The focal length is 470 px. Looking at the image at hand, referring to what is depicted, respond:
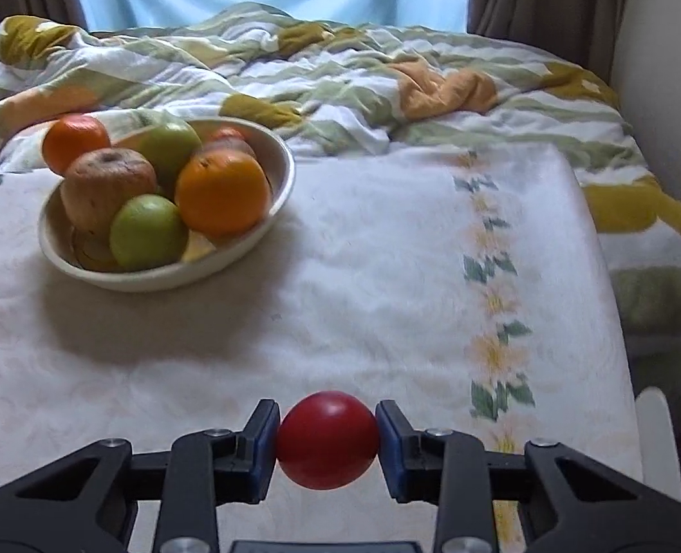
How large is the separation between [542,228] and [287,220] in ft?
0.600

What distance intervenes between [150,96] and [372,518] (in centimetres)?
90.7

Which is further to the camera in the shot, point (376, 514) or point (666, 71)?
point (666, 71)

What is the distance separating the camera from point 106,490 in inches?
2.61

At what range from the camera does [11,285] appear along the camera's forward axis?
30.0cm

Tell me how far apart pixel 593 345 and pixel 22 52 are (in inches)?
49.61

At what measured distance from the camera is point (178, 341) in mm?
266

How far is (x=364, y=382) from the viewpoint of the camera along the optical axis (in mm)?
247

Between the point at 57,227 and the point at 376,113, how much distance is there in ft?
1.832

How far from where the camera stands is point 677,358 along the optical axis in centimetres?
47.0

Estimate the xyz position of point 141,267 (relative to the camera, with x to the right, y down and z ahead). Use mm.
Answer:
(-119, -6, 271)

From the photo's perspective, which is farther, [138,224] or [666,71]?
[666,71]

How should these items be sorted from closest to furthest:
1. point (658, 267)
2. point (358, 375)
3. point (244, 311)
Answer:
point (358, 375) → point (244, 311) → point (658, 267)

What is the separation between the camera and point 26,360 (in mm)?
255

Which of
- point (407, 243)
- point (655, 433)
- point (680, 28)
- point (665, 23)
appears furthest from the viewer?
point (665, 23)

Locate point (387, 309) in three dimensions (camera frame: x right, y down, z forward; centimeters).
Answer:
(2.8, 1.9, 28.1)

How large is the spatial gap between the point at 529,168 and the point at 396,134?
440 millimetres

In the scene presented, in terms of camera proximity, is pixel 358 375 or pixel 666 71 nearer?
pixel 358 375

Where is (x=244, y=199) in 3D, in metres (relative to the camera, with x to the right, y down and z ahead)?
(-0.054, -0.044, 0.269)

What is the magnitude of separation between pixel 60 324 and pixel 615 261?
0.517 m

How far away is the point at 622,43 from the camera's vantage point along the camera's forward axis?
0.998 m

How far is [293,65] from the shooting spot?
988mm

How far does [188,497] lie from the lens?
71 mm
